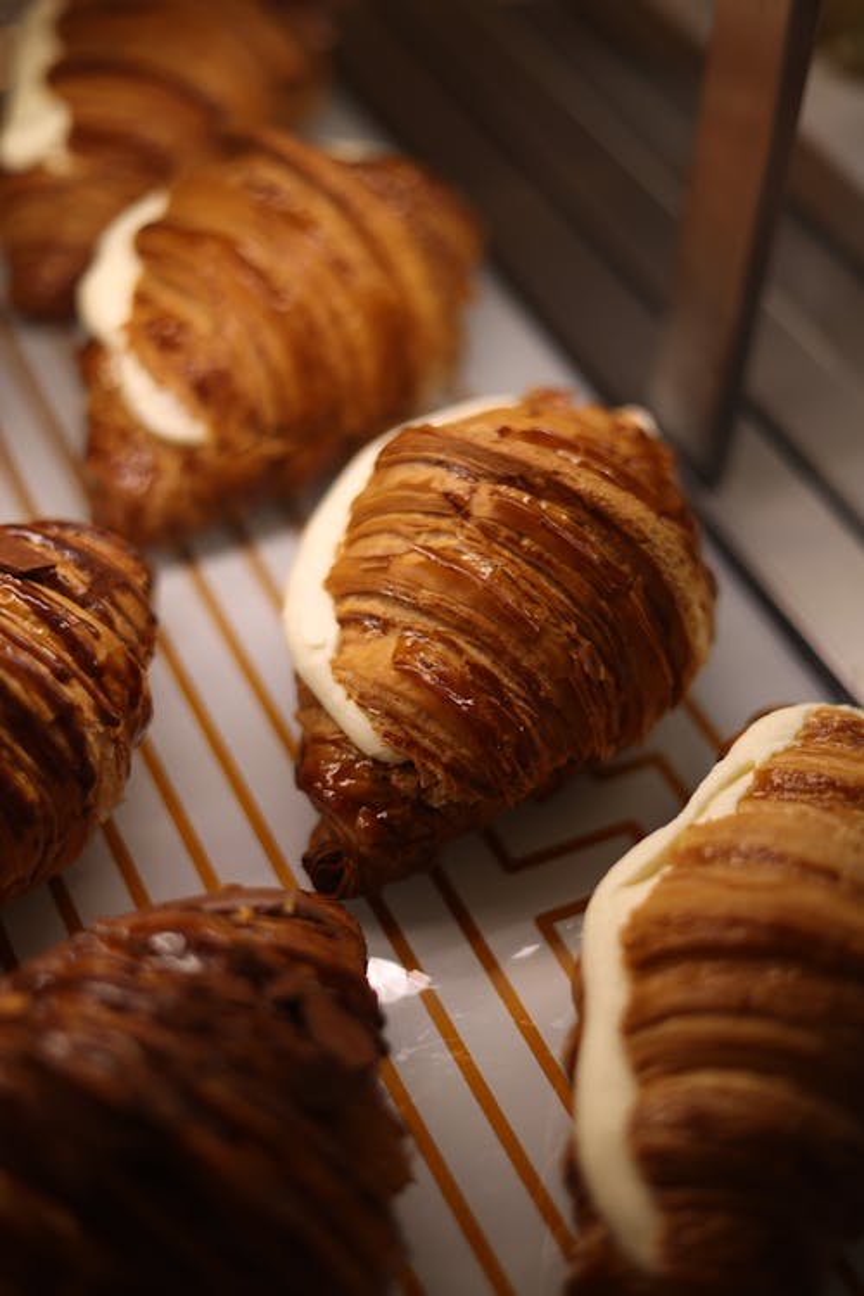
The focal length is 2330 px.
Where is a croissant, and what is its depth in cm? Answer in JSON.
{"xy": [486, 622], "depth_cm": 55.2}
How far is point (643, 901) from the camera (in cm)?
52.1
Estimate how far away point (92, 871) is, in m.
0.586
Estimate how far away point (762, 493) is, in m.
0.671
